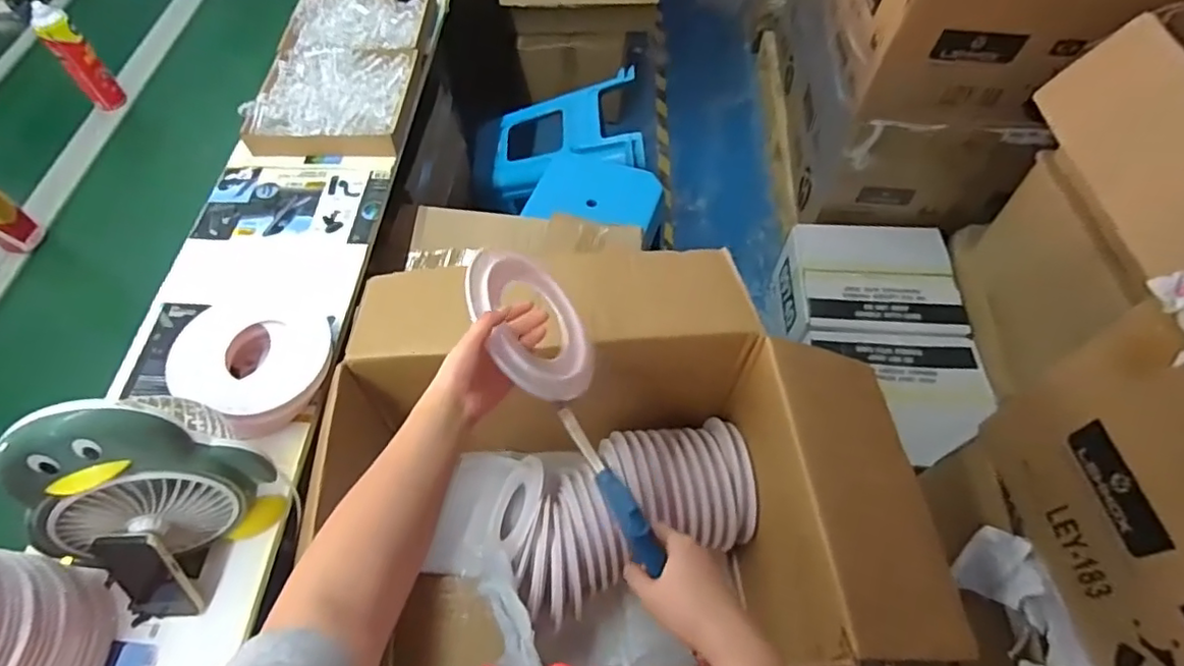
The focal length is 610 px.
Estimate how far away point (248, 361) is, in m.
0.885
